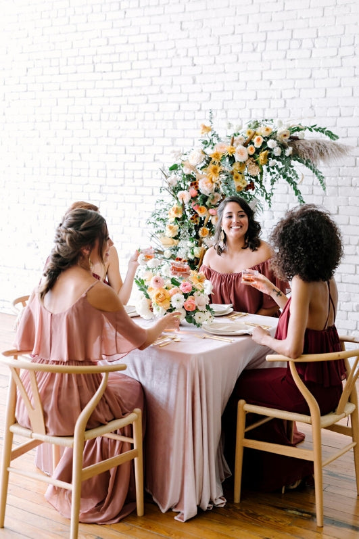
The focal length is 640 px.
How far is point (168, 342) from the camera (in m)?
2.916
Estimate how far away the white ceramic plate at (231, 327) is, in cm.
314.3
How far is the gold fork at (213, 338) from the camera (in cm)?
298.0
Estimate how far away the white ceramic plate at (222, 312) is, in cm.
349.2
